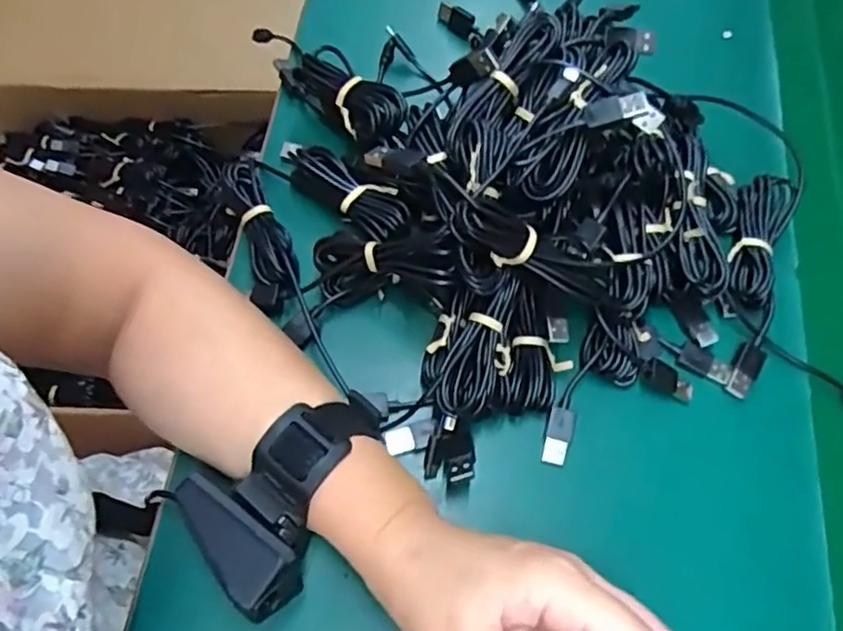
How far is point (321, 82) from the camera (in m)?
0.408
